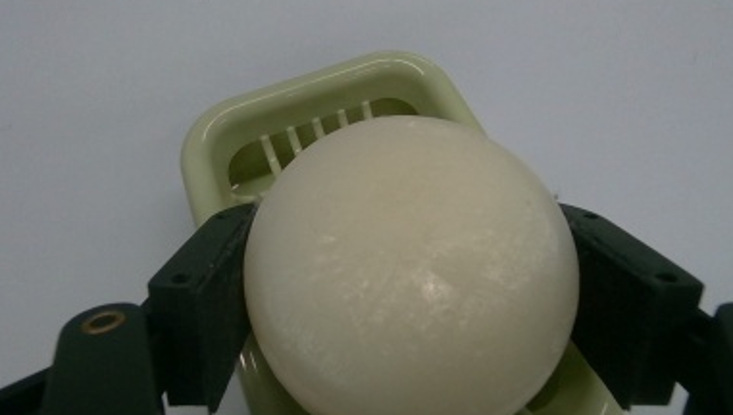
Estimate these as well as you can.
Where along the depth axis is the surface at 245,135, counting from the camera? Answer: 12.7 cm
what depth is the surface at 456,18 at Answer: 18.2 cm
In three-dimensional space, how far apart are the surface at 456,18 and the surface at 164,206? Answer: 14.3 cm
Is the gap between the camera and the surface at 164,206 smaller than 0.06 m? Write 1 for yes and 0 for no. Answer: 0
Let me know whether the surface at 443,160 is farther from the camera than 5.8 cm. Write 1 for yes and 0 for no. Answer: 1
